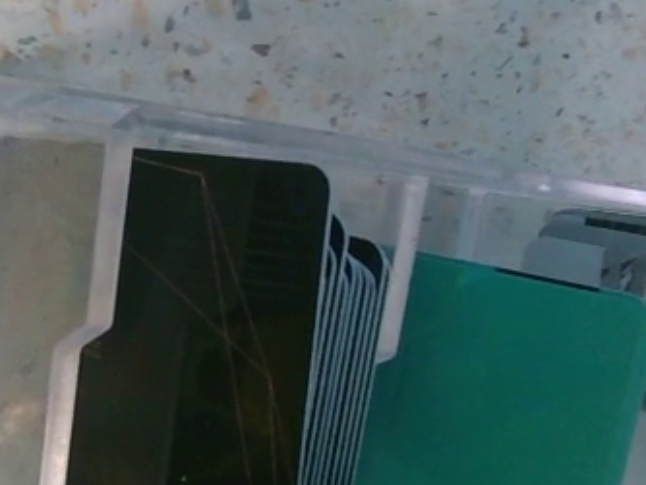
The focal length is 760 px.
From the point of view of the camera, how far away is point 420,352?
0.105m

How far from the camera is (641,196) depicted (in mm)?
172

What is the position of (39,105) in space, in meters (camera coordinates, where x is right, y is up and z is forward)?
(-0.044, 0.021, 0.115)

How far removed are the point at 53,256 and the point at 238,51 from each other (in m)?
0.046

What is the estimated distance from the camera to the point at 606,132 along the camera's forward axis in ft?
0.541

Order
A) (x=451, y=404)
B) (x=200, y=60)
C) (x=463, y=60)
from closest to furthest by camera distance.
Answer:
1. (x=451, y=404)
2. (x=200, y=60)
3. (x=463, y=60)

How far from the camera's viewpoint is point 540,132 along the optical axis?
0.517 ft

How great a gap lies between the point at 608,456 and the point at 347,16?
8.3 cm

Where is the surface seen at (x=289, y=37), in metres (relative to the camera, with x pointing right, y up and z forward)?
(-0.006, 0.035, 0.131)

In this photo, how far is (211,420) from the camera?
86 millimetres

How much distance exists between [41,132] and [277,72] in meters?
0.041

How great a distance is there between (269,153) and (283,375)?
58mm

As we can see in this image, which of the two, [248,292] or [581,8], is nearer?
[248,292]

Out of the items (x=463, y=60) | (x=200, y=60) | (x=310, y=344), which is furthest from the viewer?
(x=463, y=60)

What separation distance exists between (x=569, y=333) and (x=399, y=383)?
0.023 m

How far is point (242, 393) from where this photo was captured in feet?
0.279

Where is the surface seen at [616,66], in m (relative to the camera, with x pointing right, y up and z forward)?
(0.060, 0.036, 0.163)

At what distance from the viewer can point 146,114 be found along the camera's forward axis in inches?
4.83

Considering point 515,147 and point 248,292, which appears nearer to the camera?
point 248,292

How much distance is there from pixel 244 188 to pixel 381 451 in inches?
1.75

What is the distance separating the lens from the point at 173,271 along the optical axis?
8.7 centimetres

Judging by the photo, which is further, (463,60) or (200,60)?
(463,60)

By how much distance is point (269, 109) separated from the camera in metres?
0.132
